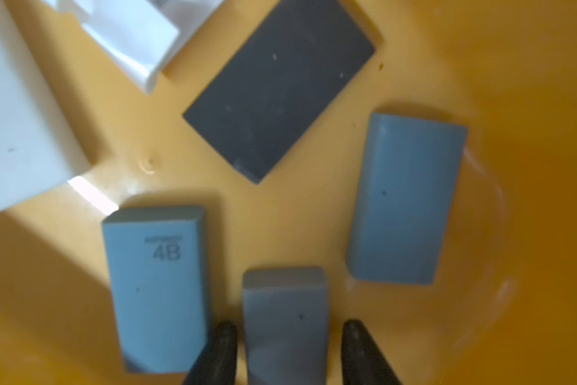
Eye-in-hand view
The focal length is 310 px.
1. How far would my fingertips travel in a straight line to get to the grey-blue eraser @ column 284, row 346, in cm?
0.8 centimeters
